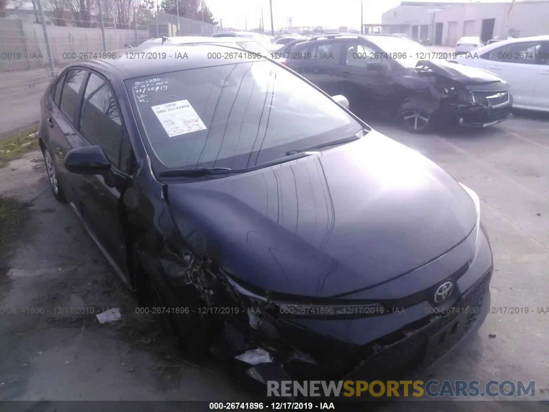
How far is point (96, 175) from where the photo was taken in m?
3.29

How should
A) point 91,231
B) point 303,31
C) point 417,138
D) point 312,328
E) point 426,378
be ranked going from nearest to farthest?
point 312,328, point 426,378, point 91,231, point 417,138, point 303,31

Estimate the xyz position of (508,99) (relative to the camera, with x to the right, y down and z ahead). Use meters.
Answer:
(3.92, -1.78, 7.67)

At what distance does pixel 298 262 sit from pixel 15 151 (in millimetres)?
6765

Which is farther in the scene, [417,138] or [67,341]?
[417,138]

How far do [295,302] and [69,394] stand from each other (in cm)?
154

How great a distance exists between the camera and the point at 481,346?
2.81 meters

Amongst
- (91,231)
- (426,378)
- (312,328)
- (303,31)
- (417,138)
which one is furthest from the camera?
(303,31)

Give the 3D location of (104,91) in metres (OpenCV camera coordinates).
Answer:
(-1.25, -0.85, 3.38)

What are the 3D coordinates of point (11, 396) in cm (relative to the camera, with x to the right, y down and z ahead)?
(-150, 109, 261)

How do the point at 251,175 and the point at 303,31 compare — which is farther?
the point at 303,31

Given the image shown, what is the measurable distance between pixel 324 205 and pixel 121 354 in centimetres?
161

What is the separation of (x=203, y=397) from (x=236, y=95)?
6.88 feet

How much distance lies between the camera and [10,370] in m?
2.81

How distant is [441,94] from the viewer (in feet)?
24.5

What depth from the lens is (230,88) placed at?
3.46m

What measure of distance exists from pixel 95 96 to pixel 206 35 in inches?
1041

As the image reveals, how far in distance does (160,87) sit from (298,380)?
221 centimetres

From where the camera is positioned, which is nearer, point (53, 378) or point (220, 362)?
point (220, 362)

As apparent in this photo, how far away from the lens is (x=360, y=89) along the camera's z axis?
8.38 metres

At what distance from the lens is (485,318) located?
9.29 ft

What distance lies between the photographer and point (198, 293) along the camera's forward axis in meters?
2.26

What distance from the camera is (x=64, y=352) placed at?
2932 millimetres
